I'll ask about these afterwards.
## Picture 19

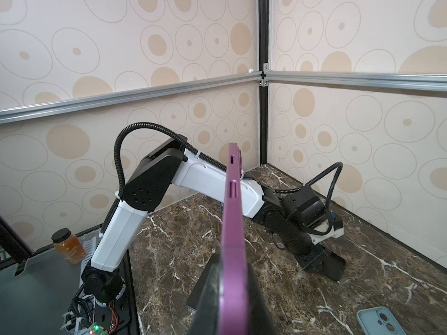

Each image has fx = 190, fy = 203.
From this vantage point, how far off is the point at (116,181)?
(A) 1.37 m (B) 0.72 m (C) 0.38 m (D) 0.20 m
B
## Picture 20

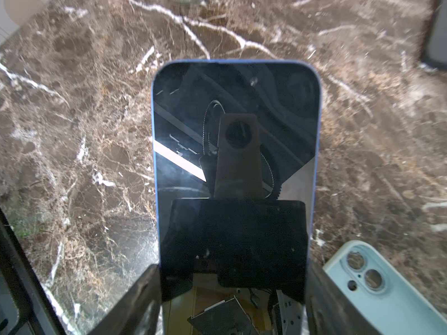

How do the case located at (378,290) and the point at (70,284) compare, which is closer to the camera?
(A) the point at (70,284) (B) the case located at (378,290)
B
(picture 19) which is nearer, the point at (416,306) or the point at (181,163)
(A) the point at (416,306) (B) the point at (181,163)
B
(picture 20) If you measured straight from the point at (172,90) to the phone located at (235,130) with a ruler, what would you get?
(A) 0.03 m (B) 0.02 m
A
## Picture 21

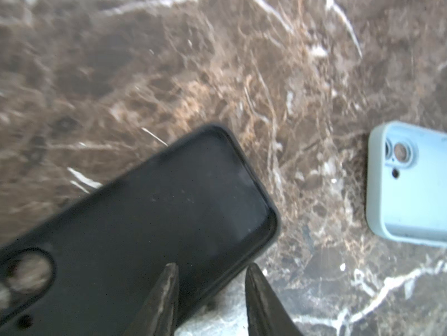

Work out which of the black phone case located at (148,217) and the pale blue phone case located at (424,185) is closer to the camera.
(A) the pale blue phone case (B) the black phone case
B
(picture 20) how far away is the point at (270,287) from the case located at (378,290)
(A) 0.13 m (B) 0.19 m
A
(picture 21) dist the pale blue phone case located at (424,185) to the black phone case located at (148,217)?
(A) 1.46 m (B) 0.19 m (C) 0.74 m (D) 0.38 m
B
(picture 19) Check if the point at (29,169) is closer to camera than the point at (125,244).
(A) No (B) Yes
A
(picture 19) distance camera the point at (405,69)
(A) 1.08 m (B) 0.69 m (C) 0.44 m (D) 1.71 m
C
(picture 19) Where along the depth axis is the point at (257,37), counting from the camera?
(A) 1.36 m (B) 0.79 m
B
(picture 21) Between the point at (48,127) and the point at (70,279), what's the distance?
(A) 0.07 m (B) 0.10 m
A
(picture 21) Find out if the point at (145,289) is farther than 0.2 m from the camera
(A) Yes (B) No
B
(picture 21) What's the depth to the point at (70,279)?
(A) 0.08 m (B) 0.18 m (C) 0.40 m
A
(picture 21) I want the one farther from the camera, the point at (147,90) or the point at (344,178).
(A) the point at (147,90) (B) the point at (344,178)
B
